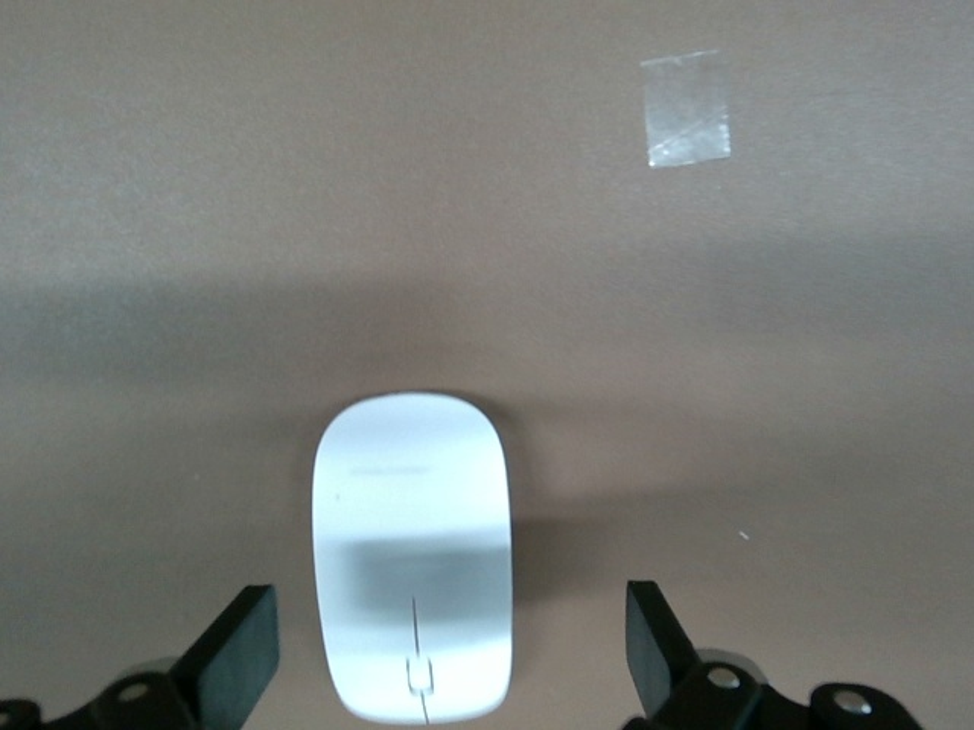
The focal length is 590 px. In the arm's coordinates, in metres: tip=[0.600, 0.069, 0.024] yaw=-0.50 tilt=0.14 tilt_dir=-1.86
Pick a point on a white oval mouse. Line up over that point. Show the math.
White oval mouse: at (411, 505)
Spot straight below the gripper: (456, 560)
Error right in the image ~ -0.013 m
Error up in the image ~ 0.017 m
Image right, in the arm's axes = (cos(yaw), sin(yaw)) = (cos(-0.50), sin(-0.50)) = (0.878, -0.479)
Image up, in the arm's axes = (-sin(yaw), cos(yaw)) = (0.479, 0.878)
Move = error right * image right + error up * image up = -0.013 * (0.878, -0.479) + 0.017 * (0.479, 0.878) = (-0.003, 0.021) m
Target = tip + move = (0.600, 0.069) + (-0.003, 0.021) = (0.597, 0.090) m
Distance to move = sqrt((-0.003)**2 + 0.021**2) = 0.021 m
Lined up already (within 0.02 m)? 0.021 >= 0.02, so no
